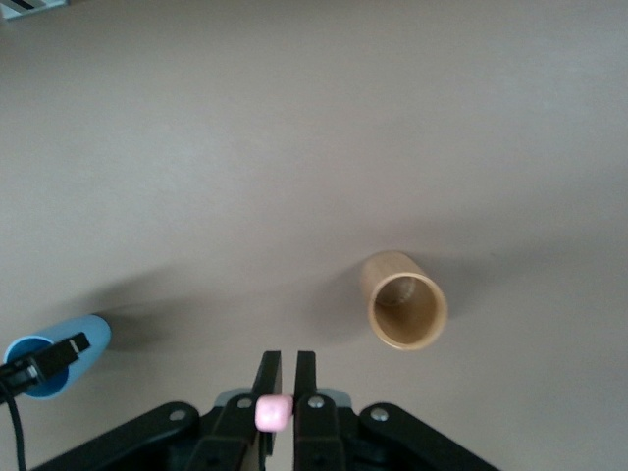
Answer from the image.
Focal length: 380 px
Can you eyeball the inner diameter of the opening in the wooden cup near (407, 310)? 0.073 m
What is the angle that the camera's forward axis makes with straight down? 9 degrees
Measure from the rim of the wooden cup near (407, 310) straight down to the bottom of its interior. 0.118 m
